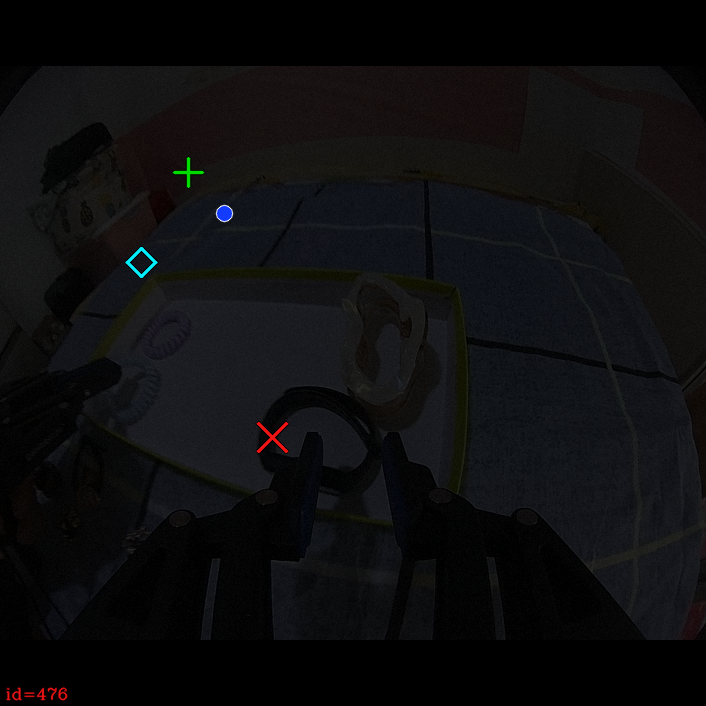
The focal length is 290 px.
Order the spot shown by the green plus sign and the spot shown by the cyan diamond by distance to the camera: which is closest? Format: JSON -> {"estimate": "spot shown by the cyan diamond"}
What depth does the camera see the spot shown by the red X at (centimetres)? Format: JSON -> {"estimate_cm": 15.8}
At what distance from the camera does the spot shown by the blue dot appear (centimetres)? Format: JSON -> {"estimate_cm": 37.3}
